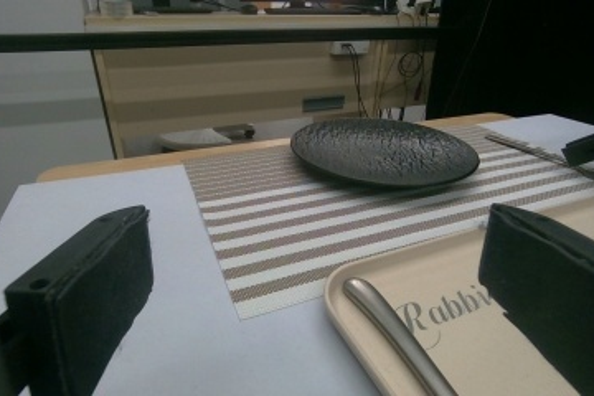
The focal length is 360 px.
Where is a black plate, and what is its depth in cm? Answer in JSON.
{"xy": [383, 150], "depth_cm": 42.7}
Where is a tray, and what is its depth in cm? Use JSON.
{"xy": [454, 329], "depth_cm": 20.6}
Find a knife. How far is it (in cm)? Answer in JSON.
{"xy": [396, 329], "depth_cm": 19.8}
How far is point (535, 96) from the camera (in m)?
1.280
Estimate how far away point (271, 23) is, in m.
1.205
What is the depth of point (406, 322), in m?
0.210
